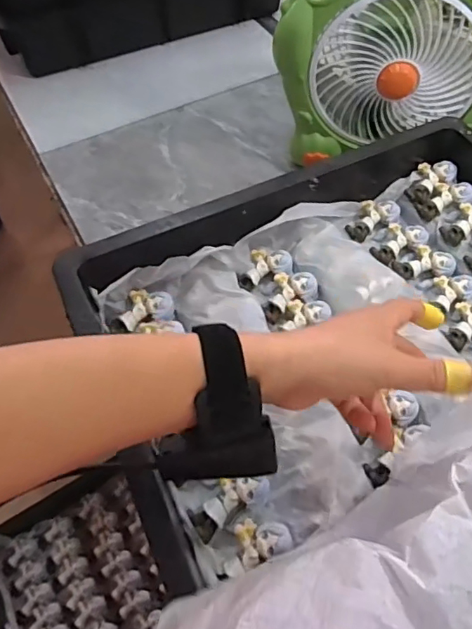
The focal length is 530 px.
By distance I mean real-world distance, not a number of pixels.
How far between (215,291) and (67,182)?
26.2 cm

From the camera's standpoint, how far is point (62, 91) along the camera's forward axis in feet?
2.497

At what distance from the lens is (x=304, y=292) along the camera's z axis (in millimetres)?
507

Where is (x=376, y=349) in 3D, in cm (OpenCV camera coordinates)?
(8.0, 1.9, 30.3)

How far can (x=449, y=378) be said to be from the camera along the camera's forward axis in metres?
0.305

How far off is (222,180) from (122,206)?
11.8 centimetres

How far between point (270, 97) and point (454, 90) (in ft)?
0.796

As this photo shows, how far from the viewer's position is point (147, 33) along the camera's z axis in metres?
0.732

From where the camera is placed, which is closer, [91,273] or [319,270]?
[91,273]

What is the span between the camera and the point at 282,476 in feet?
1.418

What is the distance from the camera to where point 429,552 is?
259 millimetres

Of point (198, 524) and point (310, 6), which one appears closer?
point (198, 524)

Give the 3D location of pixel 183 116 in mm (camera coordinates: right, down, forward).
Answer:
(-70, -263, 676)

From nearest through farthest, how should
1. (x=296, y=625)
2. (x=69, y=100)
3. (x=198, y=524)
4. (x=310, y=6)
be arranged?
1. (x=296, y=625)
2. (x=198, y=524)
3. (x=310, y=6)
4. (x=69, y=100)

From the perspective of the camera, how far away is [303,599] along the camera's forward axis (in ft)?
0.821

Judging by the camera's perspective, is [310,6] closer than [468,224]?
Yes

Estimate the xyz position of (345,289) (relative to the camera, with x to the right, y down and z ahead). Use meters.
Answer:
(0.107, -0.026, 0.514)

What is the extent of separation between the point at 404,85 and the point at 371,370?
348mm

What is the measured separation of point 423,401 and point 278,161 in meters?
0.338

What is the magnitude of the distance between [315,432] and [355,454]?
0.045 metres

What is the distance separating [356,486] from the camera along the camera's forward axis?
1.367 ft

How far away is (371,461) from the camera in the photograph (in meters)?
0.449

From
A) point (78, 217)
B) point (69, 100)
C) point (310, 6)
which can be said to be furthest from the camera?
point (69, 100)
